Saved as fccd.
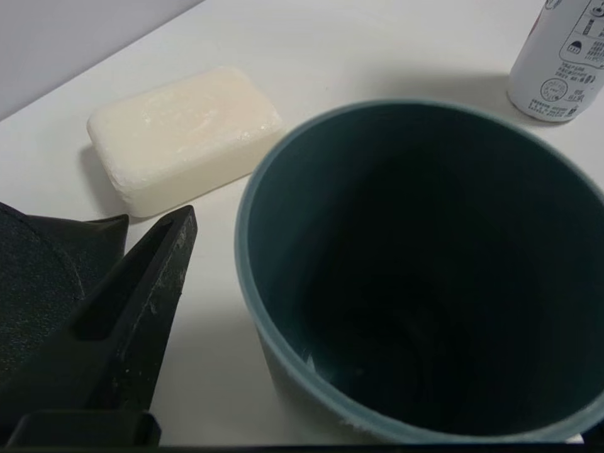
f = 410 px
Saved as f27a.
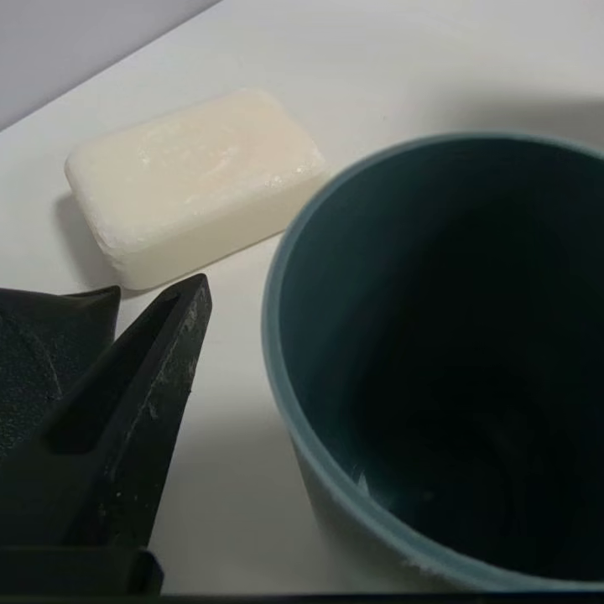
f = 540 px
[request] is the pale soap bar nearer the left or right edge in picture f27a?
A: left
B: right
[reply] A: left
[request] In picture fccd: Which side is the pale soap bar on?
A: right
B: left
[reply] B: left
